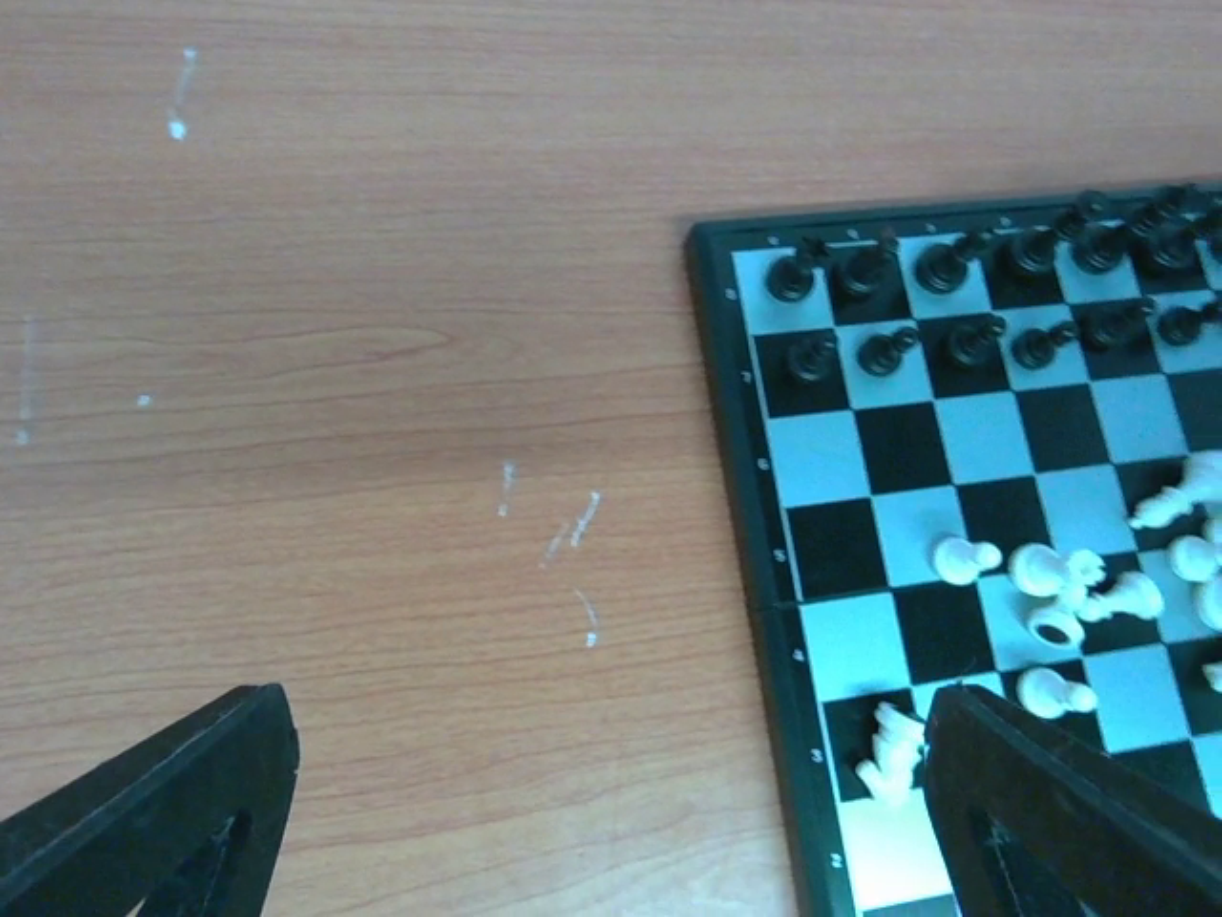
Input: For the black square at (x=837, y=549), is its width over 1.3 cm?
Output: Yes.
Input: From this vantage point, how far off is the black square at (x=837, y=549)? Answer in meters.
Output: About 0.255 m.
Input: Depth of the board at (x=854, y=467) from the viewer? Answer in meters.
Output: About 0.262 m.
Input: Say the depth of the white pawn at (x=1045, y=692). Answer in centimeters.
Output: About 24.2 cm.
